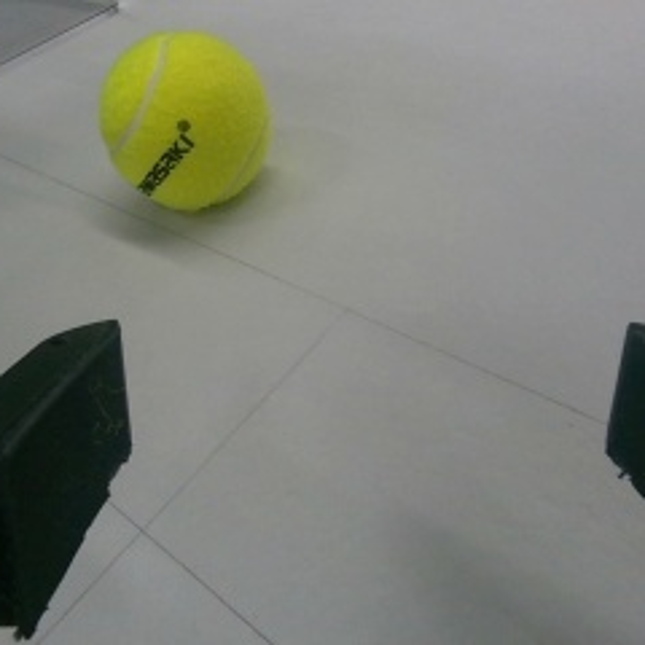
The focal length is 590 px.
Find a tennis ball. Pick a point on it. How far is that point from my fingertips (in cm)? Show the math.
Where the fingertips would meet: pixel (359, 356), depth ≈ 11.2 cm
Tennis ball: pixel (186, 111), depth ≈ 20.4 cm
Ahead = object depth - fingertip depth = 20.4 - 11.2 = 9.2 cm
Right of the fingertips ≈ -5.3 cm
Down from the fingertips ≈ -8.0 cm
Distance = √(ahead² + right² + down²) = √(9.2² + (-5.3)² + (-8.0)²) = 13.3 cm
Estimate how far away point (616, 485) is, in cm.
14.4
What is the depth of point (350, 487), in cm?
15.4
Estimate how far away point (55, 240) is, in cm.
24.9
